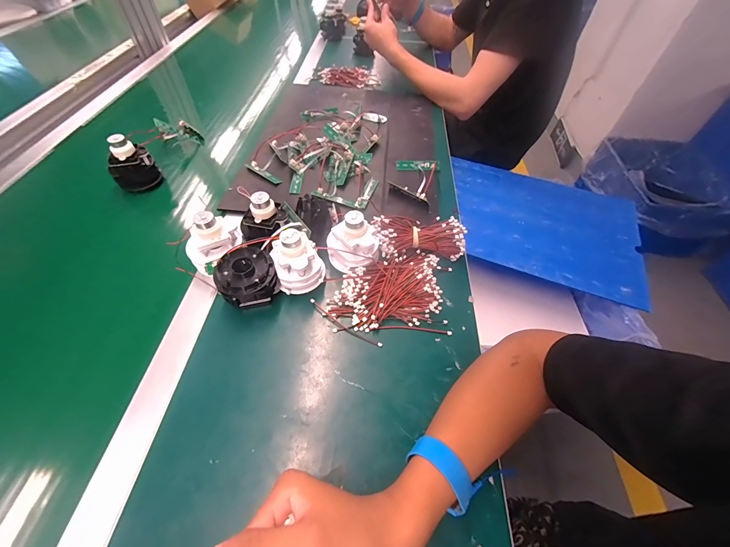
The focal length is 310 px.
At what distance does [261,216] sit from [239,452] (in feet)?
0.906

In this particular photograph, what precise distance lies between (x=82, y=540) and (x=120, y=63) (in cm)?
114.0

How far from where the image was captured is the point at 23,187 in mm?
546

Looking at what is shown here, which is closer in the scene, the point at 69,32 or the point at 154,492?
the point at 154,492

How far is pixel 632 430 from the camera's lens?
22.4cm

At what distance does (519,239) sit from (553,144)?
6.155ft

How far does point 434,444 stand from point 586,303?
2.160 feet

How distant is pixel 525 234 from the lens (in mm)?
736

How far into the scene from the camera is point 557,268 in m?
0.671

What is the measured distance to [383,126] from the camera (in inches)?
26.71

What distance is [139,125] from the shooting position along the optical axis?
2.429ft

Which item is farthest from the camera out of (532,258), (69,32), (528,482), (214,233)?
(69,32)

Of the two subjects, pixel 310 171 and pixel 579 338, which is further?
pixel 310 171

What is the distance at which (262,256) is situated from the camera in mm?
391

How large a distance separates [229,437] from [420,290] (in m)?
0.269

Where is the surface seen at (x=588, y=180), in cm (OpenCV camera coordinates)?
(122.4, -50.9, 170.3)

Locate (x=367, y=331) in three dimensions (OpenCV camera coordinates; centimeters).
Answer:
(0.3, 7.2, 38.8)

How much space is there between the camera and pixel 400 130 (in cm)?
67.1

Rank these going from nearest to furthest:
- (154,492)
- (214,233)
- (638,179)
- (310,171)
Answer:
1. (154,492)
2. (214,233)
3. (310,171)
4. (638,179)

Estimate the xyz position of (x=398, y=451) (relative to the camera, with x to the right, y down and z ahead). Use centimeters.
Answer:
(3.4, 17.9, 31.3)

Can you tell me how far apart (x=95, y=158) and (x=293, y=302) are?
60.4 cm

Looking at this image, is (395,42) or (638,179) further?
(638,179)

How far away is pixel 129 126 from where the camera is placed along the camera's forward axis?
719 millimetres
